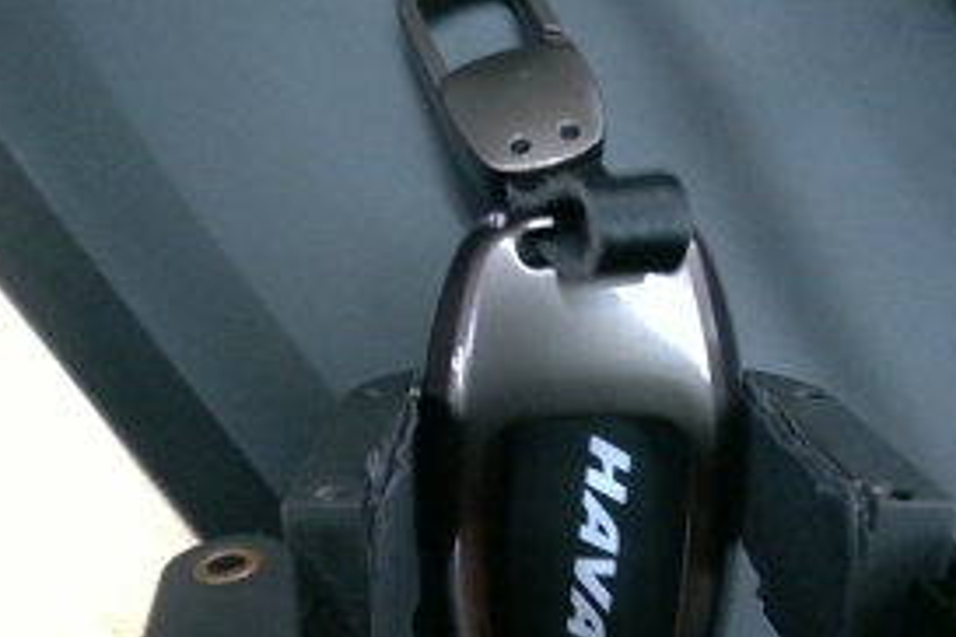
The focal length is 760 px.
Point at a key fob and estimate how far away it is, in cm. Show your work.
Pixel: (576, 425)
Endpoints: (428, 507), (733, 507)
Size in pixels = 733 - 428 = 305 px
True size ≈ 3.5 cm
Distance = focal length · true size / size in pixels = 760 · 3.5 / 305 = 8.7 cm
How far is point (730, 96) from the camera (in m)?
0.12
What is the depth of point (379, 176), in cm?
12.0
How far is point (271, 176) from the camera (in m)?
0.12
